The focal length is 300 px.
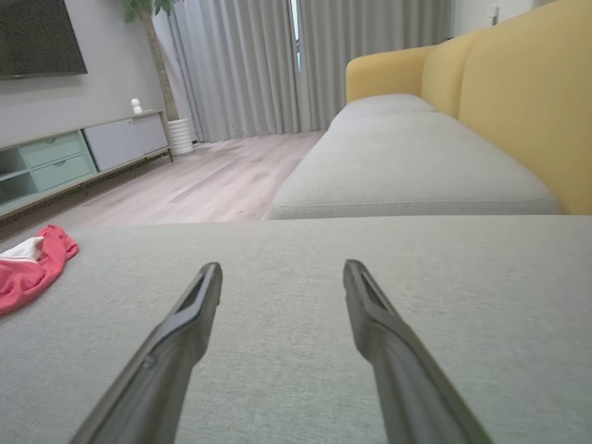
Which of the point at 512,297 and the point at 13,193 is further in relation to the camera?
the point at 13,193

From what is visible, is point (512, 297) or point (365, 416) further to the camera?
point (512, 297)

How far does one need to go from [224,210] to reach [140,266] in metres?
1.280

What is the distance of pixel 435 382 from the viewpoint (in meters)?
0.061

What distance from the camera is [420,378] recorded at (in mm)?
63

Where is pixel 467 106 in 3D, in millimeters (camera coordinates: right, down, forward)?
(685, -460, 1285)

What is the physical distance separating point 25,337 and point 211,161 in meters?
2.661

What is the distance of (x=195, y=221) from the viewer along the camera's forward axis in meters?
1.523

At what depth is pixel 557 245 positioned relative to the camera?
317 mm

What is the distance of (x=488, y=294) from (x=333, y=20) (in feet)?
11.960

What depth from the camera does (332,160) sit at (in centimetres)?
79.6

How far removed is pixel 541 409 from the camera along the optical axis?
0.167m

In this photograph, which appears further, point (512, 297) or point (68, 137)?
point (68, 137)

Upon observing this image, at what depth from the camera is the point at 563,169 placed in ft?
1.906

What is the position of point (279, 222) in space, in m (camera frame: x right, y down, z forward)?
(-0.025, 0.002, 0.460)

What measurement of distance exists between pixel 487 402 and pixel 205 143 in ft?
13.688

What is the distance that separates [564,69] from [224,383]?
0.797 m

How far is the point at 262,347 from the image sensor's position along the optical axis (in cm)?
22.5

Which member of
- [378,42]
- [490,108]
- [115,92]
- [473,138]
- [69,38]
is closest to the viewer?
[473,138]

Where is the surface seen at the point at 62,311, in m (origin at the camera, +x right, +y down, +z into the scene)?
(-0.248, 0.095, 0.298)

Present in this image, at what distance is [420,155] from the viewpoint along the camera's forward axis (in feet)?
2.438

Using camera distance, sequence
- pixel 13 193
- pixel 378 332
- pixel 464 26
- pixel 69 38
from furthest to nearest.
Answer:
pixel 464 26 > pixel 69 38 > pixel 13 193 > pixel 378 332

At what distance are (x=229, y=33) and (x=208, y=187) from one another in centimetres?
232.3
